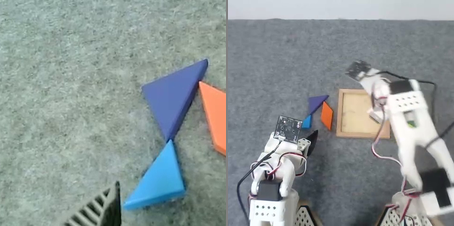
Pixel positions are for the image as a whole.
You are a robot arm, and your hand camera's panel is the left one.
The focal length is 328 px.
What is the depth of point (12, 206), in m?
0.199
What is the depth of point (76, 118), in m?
0.223
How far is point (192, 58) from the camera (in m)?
0.231
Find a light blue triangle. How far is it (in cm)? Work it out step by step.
Location: (159, 177)
Edges: (145, 173), (178, 197)
Apparent span = √((178 - 145)² + (197 - 173)²) = 41 px
Physical span ≈ 2.3 cm
Depth = focal length · physical span / apparent span = 328 · 2.3 / 41 = 18.4 cm
